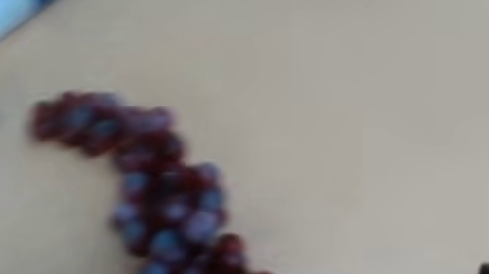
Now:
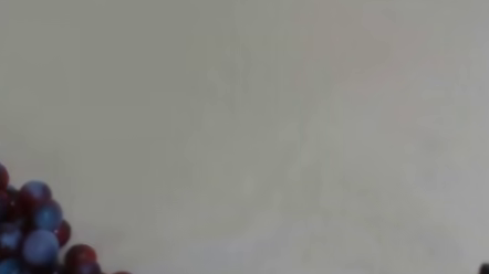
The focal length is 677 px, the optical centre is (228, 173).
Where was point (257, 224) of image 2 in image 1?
[412, 264]
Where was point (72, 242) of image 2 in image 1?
[227, 230]
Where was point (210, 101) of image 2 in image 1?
[394, 126]
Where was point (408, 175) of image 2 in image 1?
out of view
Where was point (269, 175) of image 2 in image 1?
[437, 217]
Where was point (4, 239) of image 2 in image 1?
[171, 209]
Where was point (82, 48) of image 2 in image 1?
[280, 45]
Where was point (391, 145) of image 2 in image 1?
out of view
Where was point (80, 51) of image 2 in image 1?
[277, 48]
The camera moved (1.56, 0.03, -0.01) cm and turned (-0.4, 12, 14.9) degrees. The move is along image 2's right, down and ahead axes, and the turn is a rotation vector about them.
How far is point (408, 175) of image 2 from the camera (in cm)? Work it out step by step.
Match in image 1: out of view, so can't triangulate
Depth by eye ~ 44.3 cm
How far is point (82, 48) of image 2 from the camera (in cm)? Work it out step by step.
Match in image 1: (280, 45)
Lens distortion: small
With the camera's turn undone = (280, 45) rotated by (0.4, -12, -14.9) degrees = (103, 48)
Disparity in x = 103 - 82 = 21 px
Pixels from centre = 103 - 228 = -125 px
Depth = (focal length * move right - pixels from centre * move ahead) / disparity = (677 * 1.56 - (-125) * (-0.01)) / 21 = (1056.12 - 1.25) / 21 = 1054.87 / 21 = 50.2 cm
